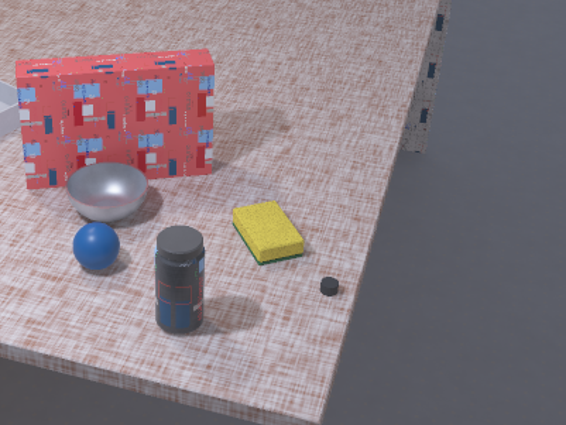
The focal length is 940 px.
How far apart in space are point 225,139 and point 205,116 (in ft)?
0.540

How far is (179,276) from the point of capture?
115.6 centimetres

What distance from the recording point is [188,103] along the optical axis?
1444mm

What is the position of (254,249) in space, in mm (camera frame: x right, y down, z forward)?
(-41, 53, 1349)

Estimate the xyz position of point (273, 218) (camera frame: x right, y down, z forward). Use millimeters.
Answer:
(-15, 8, 1393)

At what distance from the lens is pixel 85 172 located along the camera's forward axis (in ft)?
4.722

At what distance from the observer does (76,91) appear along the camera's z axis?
1.382m

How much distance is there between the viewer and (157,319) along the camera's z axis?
1.219 metres

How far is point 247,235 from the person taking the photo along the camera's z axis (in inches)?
53.78

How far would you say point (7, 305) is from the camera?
1240 millimetres

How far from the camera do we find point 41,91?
1.368m

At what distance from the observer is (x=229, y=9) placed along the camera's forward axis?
2.086 m

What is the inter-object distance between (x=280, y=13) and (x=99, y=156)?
0.772m

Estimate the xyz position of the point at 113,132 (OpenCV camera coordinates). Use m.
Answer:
(-0.263, -0.125, 1.439)
